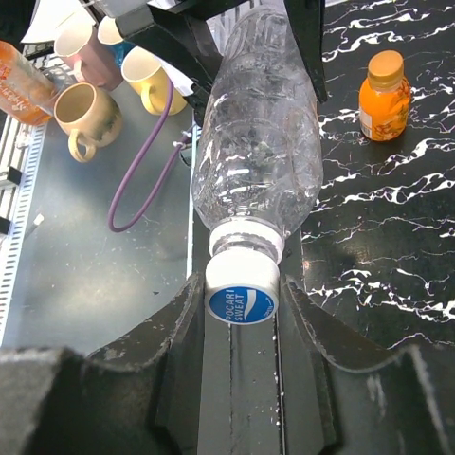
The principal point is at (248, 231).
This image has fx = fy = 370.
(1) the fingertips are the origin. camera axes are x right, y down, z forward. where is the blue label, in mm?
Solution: (-2, 8, -13)
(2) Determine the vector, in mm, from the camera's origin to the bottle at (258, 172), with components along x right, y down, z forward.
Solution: (4, -25, 160)
